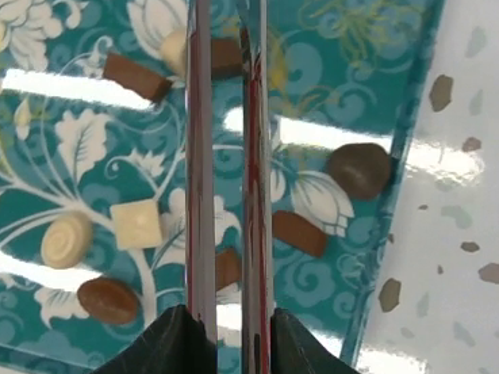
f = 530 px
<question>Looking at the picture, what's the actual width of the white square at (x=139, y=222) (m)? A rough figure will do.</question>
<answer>roughly 0.03 meters</answer>
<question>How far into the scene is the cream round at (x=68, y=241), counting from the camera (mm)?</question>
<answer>roughly 319 millimeters</answer>
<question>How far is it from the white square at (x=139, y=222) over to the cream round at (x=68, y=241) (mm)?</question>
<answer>roughly 47 millimeters</answer>
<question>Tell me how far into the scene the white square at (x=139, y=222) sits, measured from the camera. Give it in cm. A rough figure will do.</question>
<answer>roughly 31 centimeters</answer>
